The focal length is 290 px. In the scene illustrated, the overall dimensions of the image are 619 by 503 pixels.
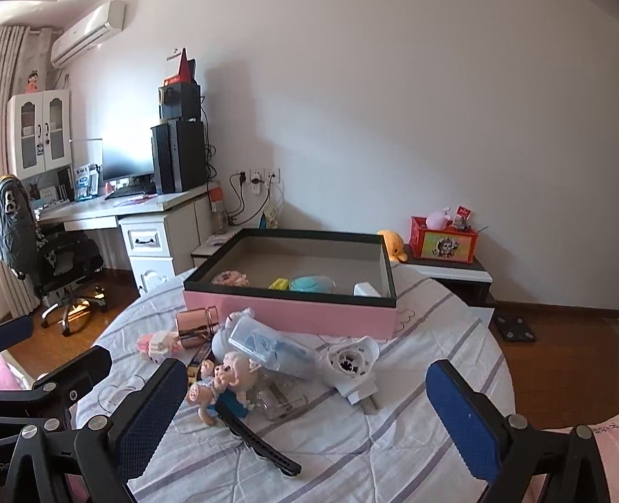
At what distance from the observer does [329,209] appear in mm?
1534

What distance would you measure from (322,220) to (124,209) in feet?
3.392

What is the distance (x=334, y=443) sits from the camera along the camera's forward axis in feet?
0.652

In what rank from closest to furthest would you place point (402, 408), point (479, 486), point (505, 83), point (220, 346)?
point (479, 486), point (402, 408), point (220, 346), point (505, 83)

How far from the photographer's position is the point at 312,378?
271mm

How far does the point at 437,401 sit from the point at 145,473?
0.230m

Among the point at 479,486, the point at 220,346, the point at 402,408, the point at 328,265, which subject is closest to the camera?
the point at 479,486

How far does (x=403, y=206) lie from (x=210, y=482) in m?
1.490

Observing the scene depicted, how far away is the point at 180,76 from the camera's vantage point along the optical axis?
3.727 ft

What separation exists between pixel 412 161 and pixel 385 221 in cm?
35.6

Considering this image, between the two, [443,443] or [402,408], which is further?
[402,408]

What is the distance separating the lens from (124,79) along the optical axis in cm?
140.4

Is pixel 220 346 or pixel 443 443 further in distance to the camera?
pixel 220 346

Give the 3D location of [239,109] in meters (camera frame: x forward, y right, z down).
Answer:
(1.411, -0.379, -0.795)

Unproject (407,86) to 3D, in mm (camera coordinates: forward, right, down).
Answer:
(1240, 503, -865)

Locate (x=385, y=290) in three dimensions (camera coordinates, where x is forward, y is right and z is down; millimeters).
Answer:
(408, 112, 56)

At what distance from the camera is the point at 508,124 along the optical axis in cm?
118.7

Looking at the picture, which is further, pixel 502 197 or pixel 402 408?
pixel 502 197

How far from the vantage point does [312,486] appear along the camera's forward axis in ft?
0.522

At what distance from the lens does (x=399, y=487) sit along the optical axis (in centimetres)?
15.1

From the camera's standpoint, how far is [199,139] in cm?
137.5

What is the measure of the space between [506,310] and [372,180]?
122.0cm

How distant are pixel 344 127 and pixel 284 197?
50.0cm
